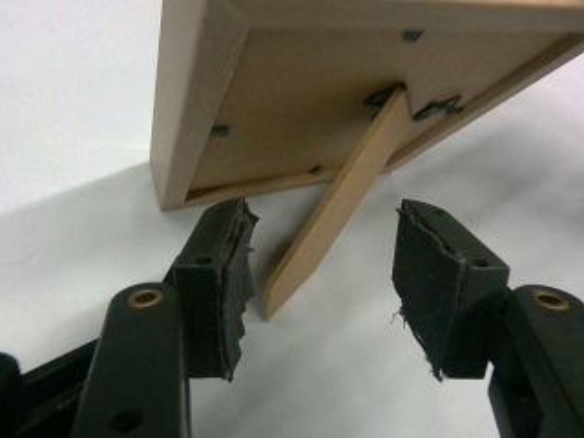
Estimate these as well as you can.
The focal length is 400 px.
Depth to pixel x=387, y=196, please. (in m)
0.200 m.
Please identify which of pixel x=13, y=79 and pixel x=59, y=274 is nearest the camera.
Pixel x=59, y=274.
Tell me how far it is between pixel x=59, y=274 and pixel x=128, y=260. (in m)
0.023 m.
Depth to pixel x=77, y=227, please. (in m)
0.150 m.
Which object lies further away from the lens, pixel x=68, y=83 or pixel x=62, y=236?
Pixel x=68, y=83.
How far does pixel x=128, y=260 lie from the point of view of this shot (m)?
0.147 m.
